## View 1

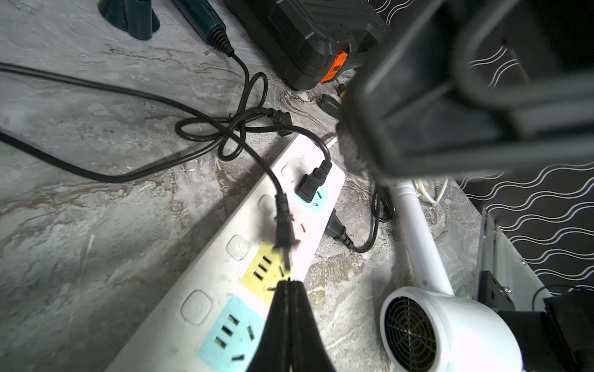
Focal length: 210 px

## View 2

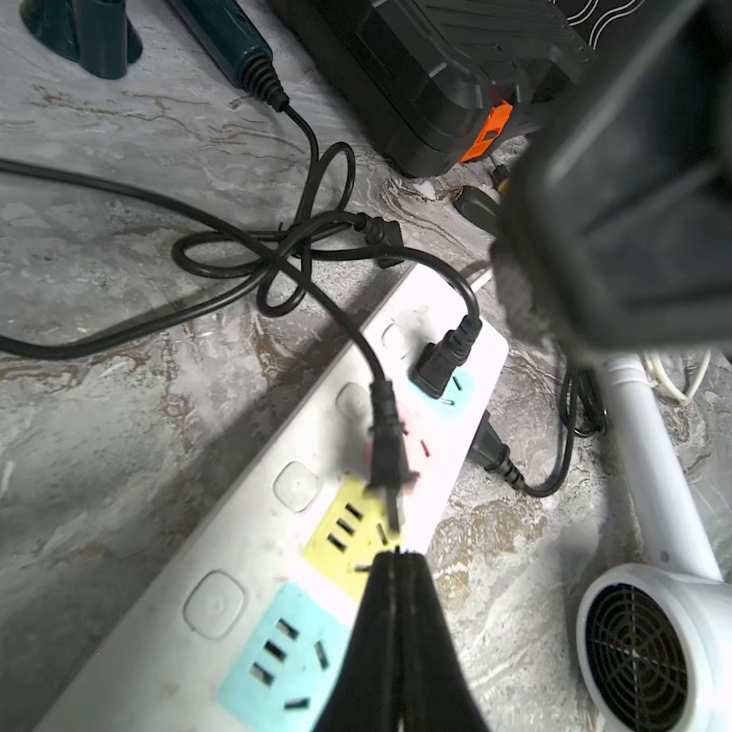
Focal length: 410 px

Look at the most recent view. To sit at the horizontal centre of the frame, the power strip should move right.
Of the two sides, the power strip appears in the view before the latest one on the left.
